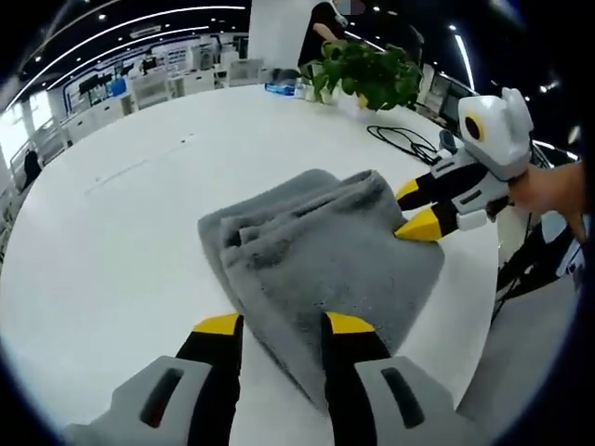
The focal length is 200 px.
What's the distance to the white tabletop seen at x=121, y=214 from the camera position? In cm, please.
The white tabletop seen at x=121, y=214 sits about 20 cm away.
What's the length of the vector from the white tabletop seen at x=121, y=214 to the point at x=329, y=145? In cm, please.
roughly 38 cm
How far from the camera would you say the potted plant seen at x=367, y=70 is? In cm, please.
I'd say 40 cm.
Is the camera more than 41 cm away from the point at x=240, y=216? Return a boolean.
False
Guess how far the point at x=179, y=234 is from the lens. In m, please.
Approximately 0.19 m.
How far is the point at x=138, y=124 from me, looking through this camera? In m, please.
Around 0.43 m.
